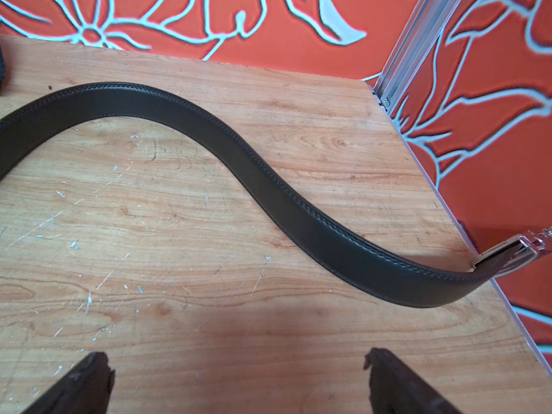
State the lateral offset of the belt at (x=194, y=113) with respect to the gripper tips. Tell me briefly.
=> Roughly 1.8 inches left for the belt at (x=194, y=113).
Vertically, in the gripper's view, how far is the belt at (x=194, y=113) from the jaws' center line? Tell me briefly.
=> About 2.0 inches up.
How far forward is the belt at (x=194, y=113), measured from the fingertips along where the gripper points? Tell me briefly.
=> Looks like 8.3 inches.
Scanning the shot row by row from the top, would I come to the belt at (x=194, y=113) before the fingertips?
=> Yes.
